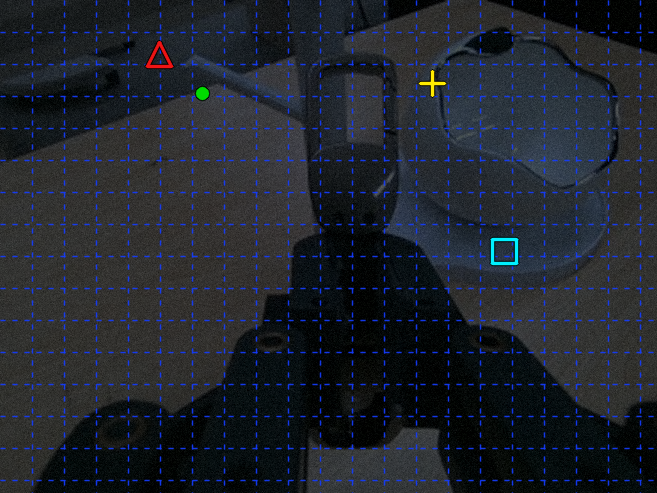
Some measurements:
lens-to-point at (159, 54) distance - 204.9 centimeters
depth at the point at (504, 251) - 30.0 centimeters
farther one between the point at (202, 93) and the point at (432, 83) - the point at (202, 93)
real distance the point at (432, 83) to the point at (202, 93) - 31.0 centimeters
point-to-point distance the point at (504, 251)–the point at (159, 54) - 217.0 centimeters
